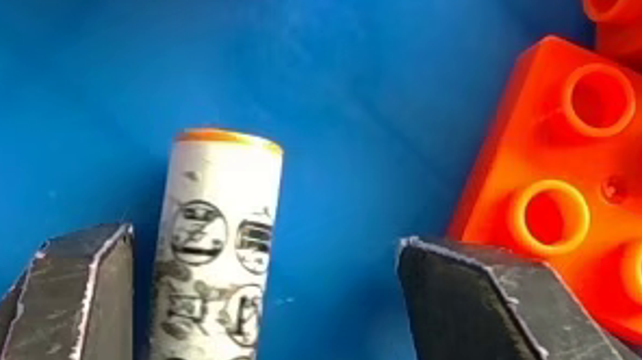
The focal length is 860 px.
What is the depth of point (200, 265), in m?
0.094
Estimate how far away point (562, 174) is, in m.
0.104
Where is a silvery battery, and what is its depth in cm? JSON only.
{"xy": [213, 293], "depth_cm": 9.4}
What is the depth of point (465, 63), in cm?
11.5
